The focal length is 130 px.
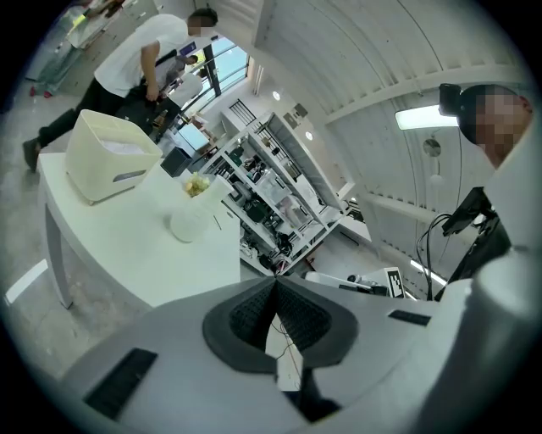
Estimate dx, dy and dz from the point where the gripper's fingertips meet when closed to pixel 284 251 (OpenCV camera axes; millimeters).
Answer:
(189, 517, 1866)

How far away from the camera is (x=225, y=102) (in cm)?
478.7

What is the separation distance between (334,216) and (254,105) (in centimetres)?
673.7

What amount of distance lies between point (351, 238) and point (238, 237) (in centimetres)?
604.9

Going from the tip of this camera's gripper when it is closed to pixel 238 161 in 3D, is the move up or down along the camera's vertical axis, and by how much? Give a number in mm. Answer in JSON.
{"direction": "up", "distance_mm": 694}

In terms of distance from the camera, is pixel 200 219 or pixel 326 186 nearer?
pixel 200 219

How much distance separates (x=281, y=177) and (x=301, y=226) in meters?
0.797

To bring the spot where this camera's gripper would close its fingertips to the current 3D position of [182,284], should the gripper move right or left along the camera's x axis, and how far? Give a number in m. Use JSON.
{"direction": "left", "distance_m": 0.200}

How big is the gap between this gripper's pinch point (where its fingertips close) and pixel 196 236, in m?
0.306

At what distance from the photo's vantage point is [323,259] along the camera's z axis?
5318 millimetres

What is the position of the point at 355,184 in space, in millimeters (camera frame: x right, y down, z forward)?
(1897, -713, 2596)

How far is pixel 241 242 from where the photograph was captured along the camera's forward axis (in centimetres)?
190.8

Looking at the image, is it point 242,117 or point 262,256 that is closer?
point 262,256

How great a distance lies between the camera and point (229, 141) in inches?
51.56

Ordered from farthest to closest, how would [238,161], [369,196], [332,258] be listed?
[332,258] > [369,196] > [238,161]

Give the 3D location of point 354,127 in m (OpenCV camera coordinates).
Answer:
(1.428, -1.535, 1.747)

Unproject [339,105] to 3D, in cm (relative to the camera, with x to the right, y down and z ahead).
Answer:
(108.6, -179.5, 156.1)

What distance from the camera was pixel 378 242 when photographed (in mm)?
3764

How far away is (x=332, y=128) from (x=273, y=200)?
188.4 cm

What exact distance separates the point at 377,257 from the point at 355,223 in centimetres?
170.7

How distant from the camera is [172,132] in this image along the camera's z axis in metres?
2.574

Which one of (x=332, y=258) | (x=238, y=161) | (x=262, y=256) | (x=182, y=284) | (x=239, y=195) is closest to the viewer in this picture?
(x=182, y=284)

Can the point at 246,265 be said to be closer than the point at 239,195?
No

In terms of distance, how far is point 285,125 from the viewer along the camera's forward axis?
143.1 cm

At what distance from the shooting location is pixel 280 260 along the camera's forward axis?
2.299m

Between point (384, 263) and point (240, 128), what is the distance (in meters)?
8.769

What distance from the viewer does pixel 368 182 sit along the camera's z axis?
2.531m
